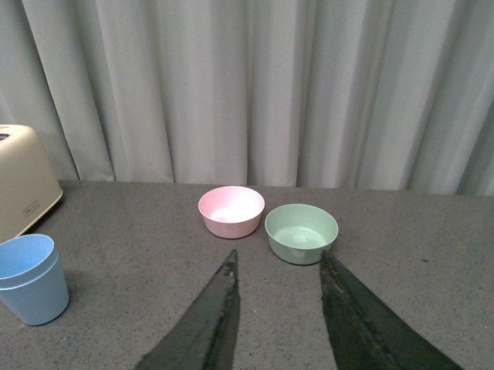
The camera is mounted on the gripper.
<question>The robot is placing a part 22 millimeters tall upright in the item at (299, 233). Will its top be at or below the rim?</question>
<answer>Yep.</answer>
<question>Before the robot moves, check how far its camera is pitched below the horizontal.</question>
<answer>29 degrees.</answer>
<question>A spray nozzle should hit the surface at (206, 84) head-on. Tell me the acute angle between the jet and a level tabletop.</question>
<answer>4 degrees.</answer>
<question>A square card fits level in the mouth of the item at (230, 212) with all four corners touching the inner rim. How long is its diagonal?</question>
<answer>114 millimeters.</answer>
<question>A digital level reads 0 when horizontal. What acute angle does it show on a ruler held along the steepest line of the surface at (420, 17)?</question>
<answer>85 degrees.</answer>
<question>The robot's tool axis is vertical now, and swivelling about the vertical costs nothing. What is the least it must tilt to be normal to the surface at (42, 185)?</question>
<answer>88 degrees.</answer>
